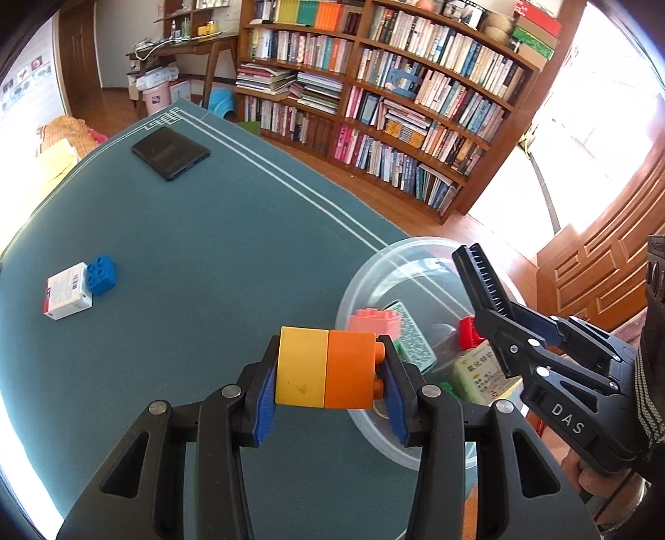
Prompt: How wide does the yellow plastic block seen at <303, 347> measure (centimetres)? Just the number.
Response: 1.9

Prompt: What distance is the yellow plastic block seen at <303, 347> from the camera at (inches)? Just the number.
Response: 3.8

